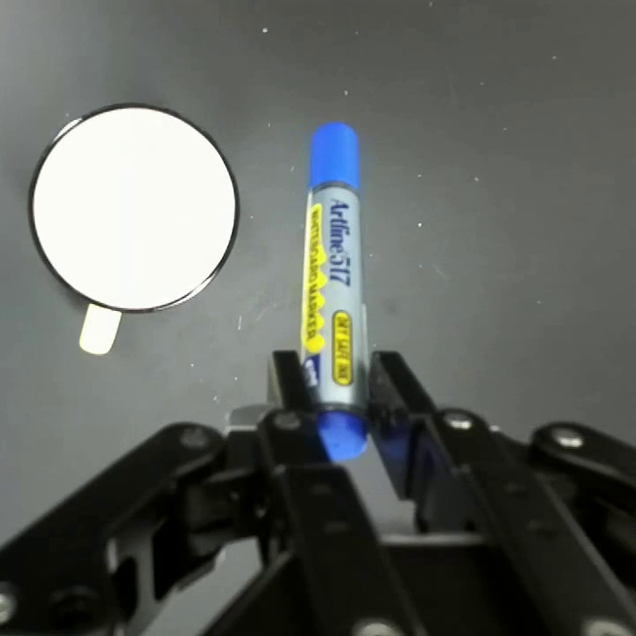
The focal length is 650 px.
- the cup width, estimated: 9.4 cm
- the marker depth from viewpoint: 20.0 cm
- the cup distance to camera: 29.2 cm
